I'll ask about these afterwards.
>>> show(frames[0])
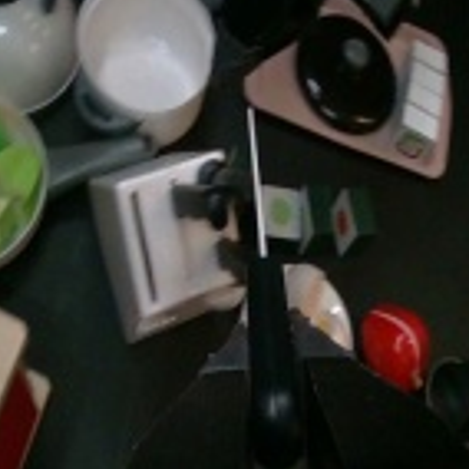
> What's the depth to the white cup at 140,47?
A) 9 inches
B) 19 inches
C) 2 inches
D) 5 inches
B
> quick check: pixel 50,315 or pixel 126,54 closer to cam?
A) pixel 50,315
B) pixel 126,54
A
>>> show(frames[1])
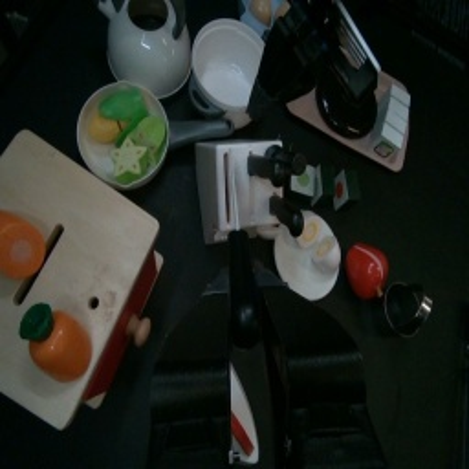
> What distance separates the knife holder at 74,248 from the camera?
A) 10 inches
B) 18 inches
A
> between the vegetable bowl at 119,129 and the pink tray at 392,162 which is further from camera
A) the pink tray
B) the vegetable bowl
A
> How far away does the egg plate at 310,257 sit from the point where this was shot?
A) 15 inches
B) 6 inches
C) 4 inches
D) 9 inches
A
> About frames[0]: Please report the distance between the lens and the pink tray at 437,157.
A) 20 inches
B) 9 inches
A
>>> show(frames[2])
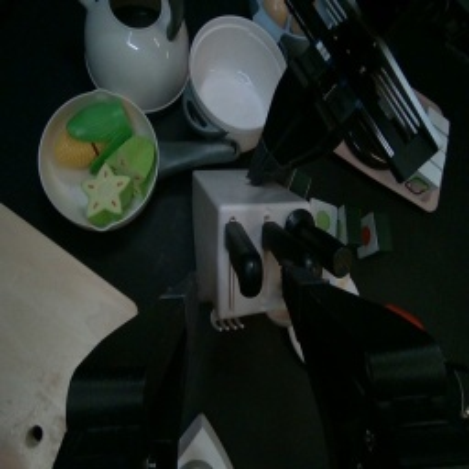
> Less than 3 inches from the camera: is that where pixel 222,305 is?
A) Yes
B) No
B
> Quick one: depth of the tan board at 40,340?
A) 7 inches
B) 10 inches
A
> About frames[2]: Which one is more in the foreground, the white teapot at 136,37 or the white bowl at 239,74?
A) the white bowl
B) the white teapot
B
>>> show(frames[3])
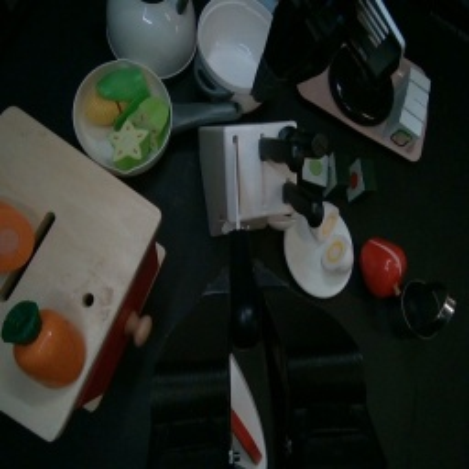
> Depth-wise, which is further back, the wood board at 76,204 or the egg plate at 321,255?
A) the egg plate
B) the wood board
A
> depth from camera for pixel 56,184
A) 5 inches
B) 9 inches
B
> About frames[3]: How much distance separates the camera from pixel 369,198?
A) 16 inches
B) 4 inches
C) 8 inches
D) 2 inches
A
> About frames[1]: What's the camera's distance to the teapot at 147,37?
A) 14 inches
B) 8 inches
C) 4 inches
A
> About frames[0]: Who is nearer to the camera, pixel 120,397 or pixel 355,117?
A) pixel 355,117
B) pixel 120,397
B
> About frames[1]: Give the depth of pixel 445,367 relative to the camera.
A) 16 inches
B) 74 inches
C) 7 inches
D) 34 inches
A
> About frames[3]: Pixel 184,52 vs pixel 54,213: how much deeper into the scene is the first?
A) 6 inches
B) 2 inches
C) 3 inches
A
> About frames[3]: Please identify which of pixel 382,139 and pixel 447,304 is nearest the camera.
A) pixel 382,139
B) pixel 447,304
B
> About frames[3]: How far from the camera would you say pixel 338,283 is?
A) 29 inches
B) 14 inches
B
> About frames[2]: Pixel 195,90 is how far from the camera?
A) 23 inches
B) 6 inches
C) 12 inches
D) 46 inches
C
